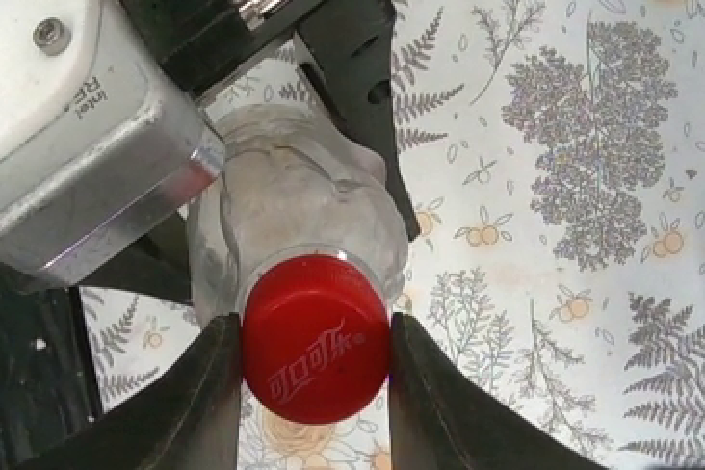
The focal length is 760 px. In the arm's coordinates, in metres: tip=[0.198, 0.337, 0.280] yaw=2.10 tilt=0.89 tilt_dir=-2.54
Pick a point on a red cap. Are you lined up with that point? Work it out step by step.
Red cap: at (316, 338)
Going straight down, the gripper lands at: (317, 332)
Gap right in the picture ~ 0.001 m
Gap up in the picture ~ 0.001 m
Picture right, in the arm's axes = (cos(yaw), sin(yaw)) = (cos(2.10), sin(2.10)) = (-0.505, 0.863)
Picture up, in the arm's axes = (-sin(yaw), cos(yaw)) = (-0.863, -0.505)
Move = gap right * picture right + gap up * picture up = 0.001 * (-0.505, 0.863) + 0.001 * (-0.863, -0.505) = (-0.001, 0.000) m
Goal = tip + move = (0.198, 0.337) + (-0.001, 0.000) = (0.197, 0.337) m
Length of the move = sqrt((-0.001)**2 + 0.000**2) = 0.001 m
Lined up (within 0.02 m)? 0.001 < 0.02, so yes
